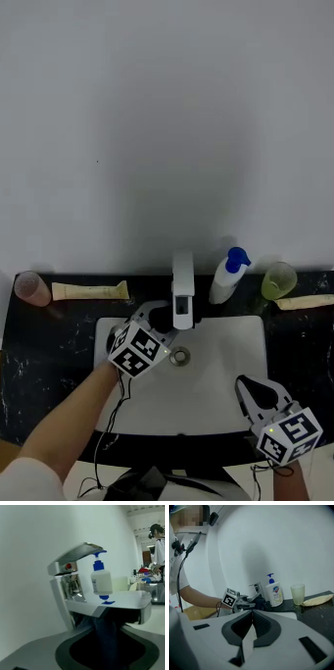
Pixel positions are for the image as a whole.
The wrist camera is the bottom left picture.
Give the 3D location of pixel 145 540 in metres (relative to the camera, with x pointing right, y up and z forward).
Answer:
(3.372, 2.813, 2.717)

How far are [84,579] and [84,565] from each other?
0.189 ft

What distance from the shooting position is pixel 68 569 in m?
0.118

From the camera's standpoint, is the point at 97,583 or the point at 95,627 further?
the point at 97,583

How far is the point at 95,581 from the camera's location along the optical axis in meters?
0.176

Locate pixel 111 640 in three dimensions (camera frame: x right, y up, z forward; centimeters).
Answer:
(3.2, -6.6, 7.2)

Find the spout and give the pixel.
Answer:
[103, 597]

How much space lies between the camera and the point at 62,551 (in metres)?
0.213

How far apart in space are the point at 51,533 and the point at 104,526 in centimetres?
40.5

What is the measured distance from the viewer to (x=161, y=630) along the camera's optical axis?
9.2 centimetres

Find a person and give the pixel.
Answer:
(162, 557)

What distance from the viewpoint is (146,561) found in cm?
302.7

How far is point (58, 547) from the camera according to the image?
0.662ft

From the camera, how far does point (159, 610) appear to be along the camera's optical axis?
5.78 inches

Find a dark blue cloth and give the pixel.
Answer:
(106, 658)

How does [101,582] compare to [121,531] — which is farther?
[121,531]

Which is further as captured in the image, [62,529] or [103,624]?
[62,529]

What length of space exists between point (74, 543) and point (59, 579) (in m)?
0.191

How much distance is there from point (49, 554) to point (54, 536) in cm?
6.0

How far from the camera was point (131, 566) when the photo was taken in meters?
1.035
